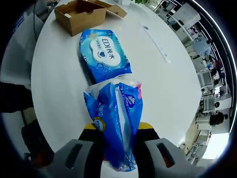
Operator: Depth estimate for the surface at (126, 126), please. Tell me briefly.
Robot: 3.0 in.
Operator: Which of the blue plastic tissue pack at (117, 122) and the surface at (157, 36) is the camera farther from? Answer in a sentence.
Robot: The surface at (157, 36) is farther.
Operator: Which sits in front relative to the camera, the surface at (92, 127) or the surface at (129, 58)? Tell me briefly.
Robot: Should be the surface at (92, 127).
